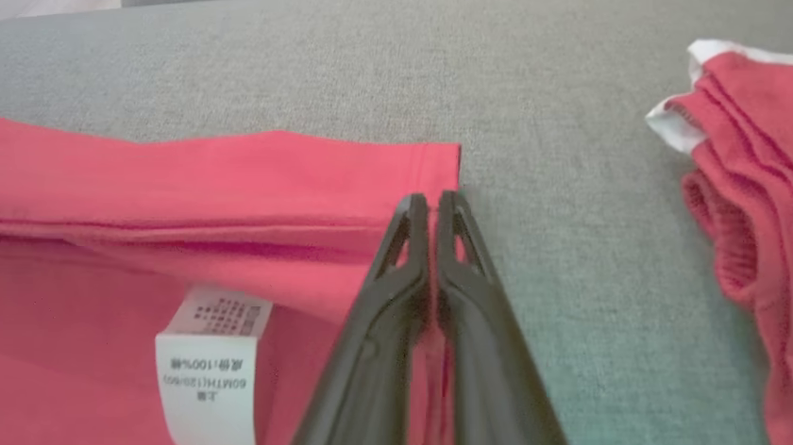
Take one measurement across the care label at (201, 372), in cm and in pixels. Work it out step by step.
Actual size ≈ 2.5 cm
Edge pixels: (158, 370), (257, 376)
Size in the image = √((257 − 158)² + (376 − 370)²) = 99 px
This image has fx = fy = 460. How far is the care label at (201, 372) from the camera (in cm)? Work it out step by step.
Distance from the camera = focal length × actual size / size in the image = 460 × 2.5 / 99 = 11.6 cm
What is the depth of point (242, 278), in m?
0.128
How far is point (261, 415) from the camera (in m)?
0.118
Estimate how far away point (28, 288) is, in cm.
14.9
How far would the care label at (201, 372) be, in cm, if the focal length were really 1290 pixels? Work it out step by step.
Distance from the camera = focal length × actual size / size in the image = 1290 × 2.5 / 99 = 32.6 cm
